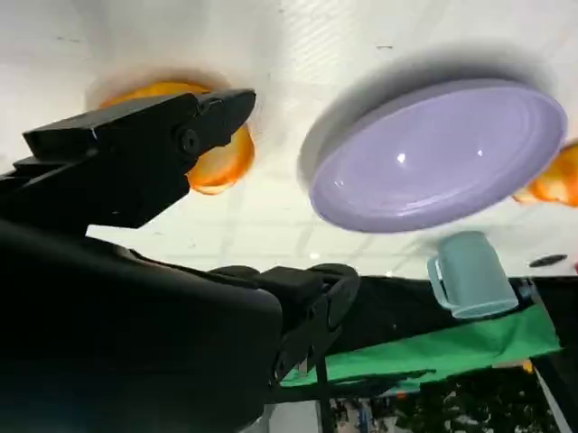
1. How far from the camera would you say the roll at pixel (x=212, y=162) is?
a: 32.1cm b: 45.8cm c: 15.8cm d: 22.6cm
d
2. Check: the surface at (x=200, y=41) nearer than 40cm to camera?
a: Yes b: No
a
3. How far is the surface at (x=345, y=338) from where the picture was taken?
a: 90.3cm b: 155.7cm
a
4. Would you say the surface at (x=297, y=123) sits under 13cm away from the camera?
a: Yes b: No
b
5. Now find how far the surface at (x=338, y=89) is from the surface at (x=200, y=41).
a: 9.1cm b: 27.1cm c: 18.8cm d: 13.1cm
a
